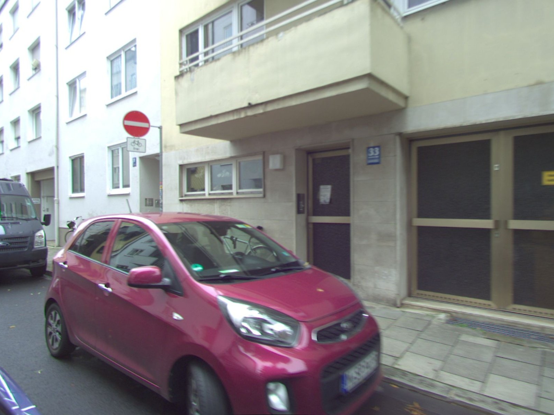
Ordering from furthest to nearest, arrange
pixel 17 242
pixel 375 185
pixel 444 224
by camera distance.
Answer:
pixel 17 242, pixel 375 185, pixel 444 224

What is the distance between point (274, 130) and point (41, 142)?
13.5 metres

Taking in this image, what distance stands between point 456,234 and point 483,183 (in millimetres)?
703

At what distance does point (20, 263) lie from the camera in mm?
7263

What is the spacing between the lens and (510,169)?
4.11 m

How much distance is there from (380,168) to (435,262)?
1.41m

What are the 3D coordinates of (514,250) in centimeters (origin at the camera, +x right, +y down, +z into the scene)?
(279, 49, 409)

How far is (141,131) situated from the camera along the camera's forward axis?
7.81 m

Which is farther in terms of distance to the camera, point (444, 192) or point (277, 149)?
point (277, 149)

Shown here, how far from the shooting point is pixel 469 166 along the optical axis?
4.36 meters

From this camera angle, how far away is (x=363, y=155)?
4.96 meters

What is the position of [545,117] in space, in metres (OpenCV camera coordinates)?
(2.99, -0.98, 3.88)

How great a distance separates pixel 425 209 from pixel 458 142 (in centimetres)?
93

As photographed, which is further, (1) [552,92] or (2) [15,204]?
(2) [15,204]

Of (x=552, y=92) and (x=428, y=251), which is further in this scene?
(x=428, y=251)

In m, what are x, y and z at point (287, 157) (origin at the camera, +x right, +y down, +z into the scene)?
(0.18, -0.84, 5.88)

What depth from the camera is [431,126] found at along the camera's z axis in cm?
438

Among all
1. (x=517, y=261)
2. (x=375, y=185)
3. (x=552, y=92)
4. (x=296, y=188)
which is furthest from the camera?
(x=296, y=188)

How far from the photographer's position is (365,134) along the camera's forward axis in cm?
495

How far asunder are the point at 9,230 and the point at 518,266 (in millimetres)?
9097

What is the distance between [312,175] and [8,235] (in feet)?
21.1

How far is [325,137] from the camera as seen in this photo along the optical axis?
539cm

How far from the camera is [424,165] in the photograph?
15.4ft
